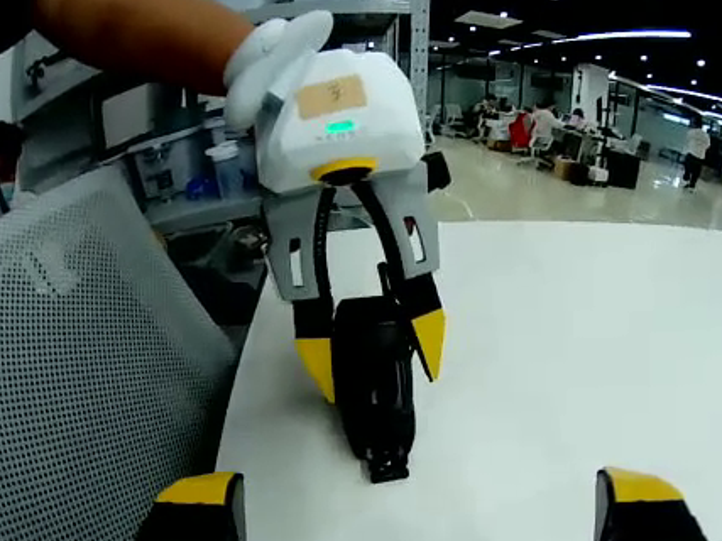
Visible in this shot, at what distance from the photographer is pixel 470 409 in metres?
0.23

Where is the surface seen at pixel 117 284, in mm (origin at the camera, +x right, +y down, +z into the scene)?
(-181, 5, 219)

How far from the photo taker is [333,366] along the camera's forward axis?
20.7 centimetres

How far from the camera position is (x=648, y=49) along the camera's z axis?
366.9 centimetres

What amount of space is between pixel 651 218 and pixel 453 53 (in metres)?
4.40

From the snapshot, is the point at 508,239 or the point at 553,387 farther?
the point at 508,239

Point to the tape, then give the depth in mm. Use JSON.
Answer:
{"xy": [377, 406], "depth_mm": 192}

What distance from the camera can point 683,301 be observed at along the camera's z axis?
12.91 inches

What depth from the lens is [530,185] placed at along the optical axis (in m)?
3.83

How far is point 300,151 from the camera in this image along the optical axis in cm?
13.2

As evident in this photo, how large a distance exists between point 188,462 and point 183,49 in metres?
0.30

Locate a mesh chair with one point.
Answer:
(46, 381)

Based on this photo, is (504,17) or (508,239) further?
(504,17)

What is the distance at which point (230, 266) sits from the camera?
4.506 ft

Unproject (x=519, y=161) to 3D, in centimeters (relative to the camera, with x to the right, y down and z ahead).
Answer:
(229.3, -168.9, 478.9)

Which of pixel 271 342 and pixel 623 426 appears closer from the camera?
pixel 623 426

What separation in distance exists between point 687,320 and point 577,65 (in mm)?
6882

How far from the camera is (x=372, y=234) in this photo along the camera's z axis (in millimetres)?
554

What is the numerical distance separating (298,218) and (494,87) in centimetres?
666.1
